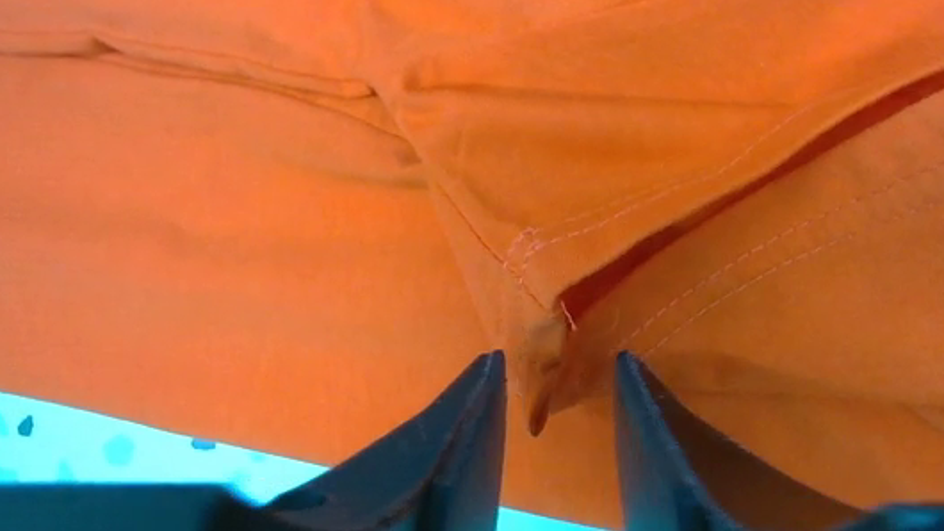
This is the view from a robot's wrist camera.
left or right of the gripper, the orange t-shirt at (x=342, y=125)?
Left.

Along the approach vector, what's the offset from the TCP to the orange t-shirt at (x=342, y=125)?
69mm.

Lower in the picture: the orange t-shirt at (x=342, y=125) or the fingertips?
The fingertips.

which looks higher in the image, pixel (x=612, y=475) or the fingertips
The fingertips.

